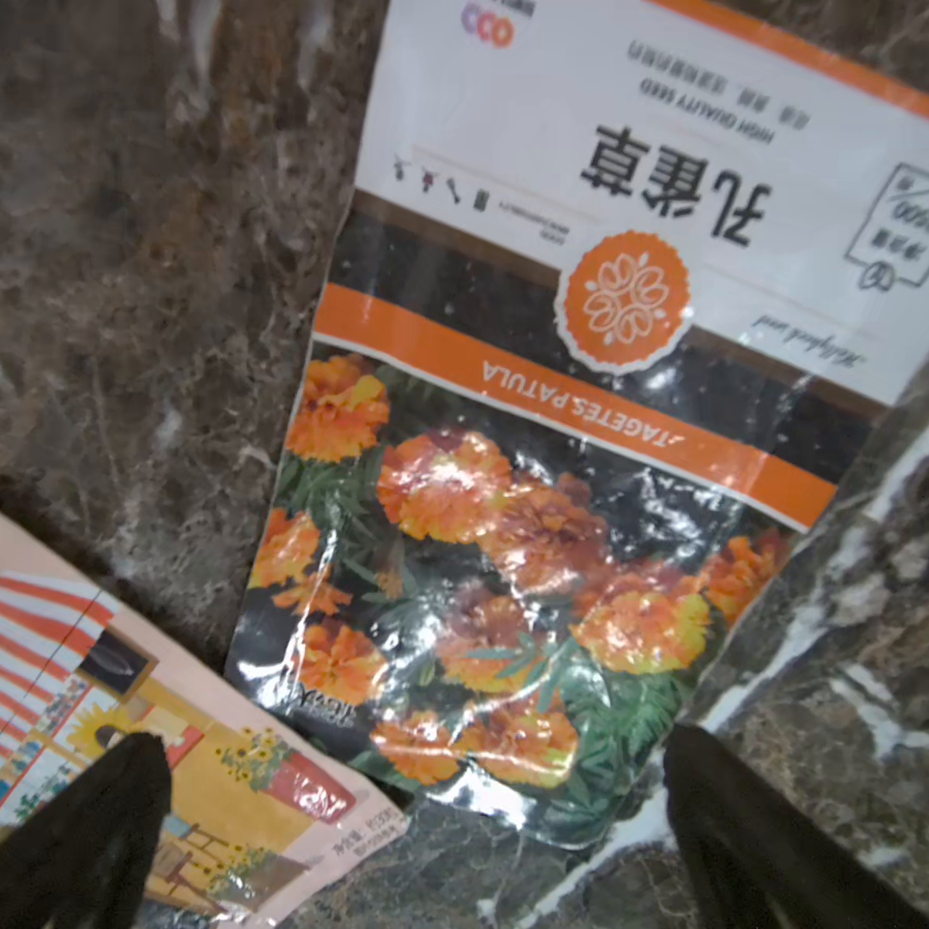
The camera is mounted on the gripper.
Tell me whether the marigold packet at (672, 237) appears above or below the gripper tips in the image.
Above.
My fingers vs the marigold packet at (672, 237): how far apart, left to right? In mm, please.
47 mm right.
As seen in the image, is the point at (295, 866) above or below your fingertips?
Below.
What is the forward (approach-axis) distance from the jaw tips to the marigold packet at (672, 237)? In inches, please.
1.6 in.
